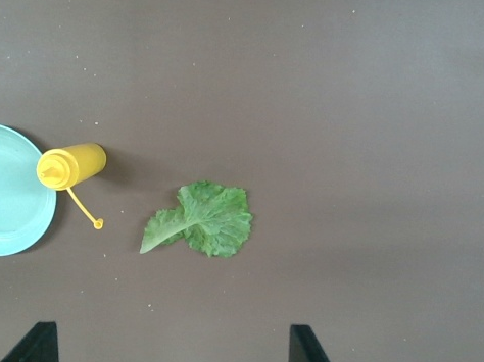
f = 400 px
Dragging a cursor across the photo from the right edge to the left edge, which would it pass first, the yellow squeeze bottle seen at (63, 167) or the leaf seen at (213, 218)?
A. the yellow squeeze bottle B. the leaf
B

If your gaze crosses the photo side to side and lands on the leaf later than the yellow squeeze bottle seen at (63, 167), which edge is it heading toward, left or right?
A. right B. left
A

